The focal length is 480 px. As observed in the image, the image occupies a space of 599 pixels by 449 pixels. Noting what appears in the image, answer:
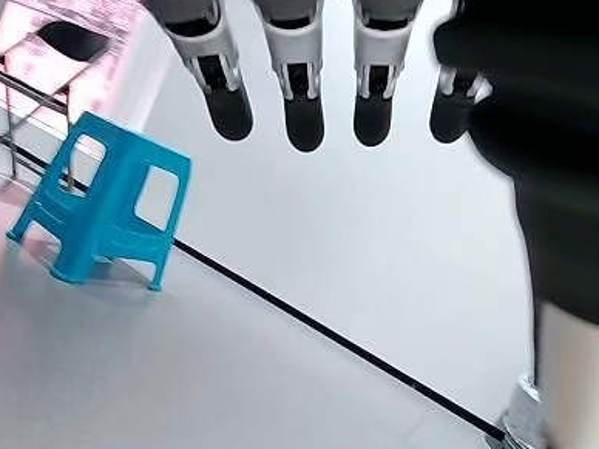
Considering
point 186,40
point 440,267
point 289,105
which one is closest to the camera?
point 186,40

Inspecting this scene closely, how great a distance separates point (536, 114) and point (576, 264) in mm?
23

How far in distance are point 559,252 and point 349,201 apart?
1.801 meters

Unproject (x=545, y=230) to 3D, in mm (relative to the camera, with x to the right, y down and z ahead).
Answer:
(36, 1, 69)

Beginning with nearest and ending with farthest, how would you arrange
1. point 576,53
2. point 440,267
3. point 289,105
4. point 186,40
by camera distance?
point 576,53 → point 186,40 → point 289,105 → point 440,267

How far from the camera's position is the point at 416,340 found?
5.707 ft

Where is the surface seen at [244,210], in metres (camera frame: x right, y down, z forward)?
(-0.221, -0.054, 1.974)

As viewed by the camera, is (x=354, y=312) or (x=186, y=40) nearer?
(x=186, y=40)

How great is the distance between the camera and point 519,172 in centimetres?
6.6

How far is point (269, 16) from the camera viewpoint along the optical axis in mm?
137

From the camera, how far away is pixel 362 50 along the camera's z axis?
16.3 cm

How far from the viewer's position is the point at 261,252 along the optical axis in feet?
6.341

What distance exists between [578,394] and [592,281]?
0.94 inches

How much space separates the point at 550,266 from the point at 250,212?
1.908 metres

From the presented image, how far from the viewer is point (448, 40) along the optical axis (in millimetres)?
66

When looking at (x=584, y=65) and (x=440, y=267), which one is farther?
(x=440, y=267)

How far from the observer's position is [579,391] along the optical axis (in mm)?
79

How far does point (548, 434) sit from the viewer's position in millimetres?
88

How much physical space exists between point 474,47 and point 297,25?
9.1 centimetres

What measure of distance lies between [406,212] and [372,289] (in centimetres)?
31.5

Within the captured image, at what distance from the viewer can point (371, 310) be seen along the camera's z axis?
179.5 cm

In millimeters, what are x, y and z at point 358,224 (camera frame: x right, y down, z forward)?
(228, 1, 1843)
